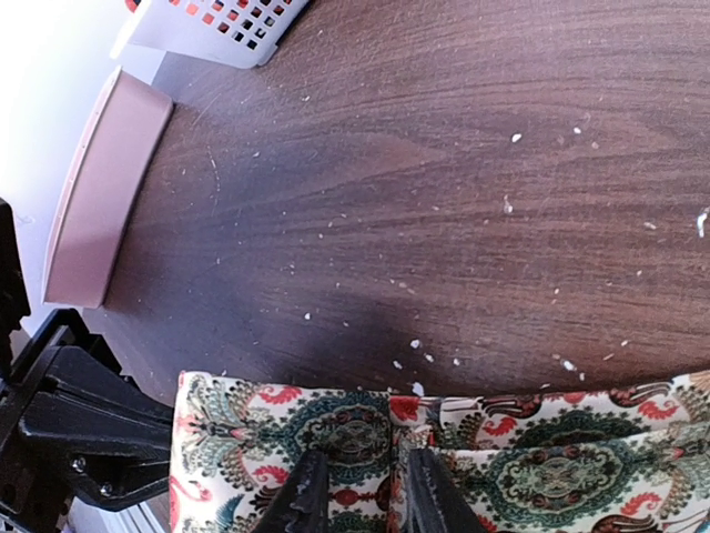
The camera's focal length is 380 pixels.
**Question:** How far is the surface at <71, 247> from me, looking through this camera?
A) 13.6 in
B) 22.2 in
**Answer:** A

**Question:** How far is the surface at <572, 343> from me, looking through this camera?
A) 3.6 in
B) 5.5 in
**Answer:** A

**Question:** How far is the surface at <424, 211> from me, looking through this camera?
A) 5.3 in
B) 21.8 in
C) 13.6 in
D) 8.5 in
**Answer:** A

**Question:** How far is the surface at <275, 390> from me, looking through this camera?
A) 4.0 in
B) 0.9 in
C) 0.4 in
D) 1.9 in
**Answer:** A

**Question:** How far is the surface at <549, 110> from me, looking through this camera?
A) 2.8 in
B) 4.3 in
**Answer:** B

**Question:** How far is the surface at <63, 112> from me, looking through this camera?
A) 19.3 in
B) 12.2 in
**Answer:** A

